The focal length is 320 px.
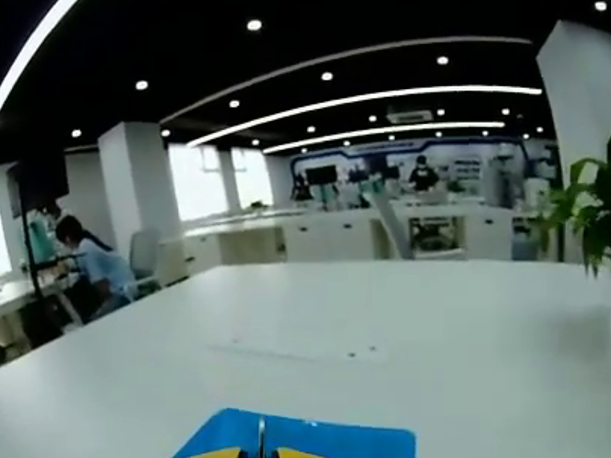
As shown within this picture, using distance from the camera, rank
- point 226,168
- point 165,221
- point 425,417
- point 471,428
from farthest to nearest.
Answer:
point 226,168 > point 165,221 > point 425,417 > point 471,428

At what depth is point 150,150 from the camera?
3.903 m

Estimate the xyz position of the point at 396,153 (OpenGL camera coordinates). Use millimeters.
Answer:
(1565, 1321, -5217)

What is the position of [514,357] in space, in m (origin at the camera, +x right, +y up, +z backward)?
(0.287, -0.148, -0.335)

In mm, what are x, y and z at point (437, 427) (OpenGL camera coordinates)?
(136, -179, -246)

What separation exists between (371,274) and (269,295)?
0.865 ft

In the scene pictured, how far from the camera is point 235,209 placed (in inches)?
206.71

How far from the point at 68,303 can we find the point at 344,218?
2.212 meters

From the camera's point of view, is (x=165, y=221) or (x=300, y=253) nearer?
(x=300, y=253)

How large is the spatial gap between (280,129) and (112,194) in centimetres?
302.3

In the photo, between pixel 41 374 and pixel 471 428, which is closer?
pixel 471 428

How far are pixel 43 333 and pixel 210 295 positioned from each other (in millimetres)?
1972

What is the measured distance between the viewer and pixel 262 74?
3.607 metres

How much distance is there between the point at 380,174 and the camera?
534.0 centimetres

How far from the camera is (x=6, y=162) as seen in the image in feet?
9.445

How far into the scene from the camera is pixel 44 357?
46.5 centimetres

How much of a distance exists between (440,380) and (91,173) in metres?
5.144

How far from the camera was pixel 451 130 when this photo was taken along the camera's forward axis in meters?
4.877

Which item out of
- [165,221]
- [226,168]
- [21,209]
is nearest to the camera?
[21,209]

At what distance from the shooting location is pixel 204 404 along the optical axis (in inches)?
12.60

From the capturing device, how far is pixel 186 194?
195.71 inches

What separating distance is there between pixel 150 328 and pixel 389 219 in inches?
34.43

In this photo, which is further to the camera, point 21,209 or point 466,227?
point 466,227
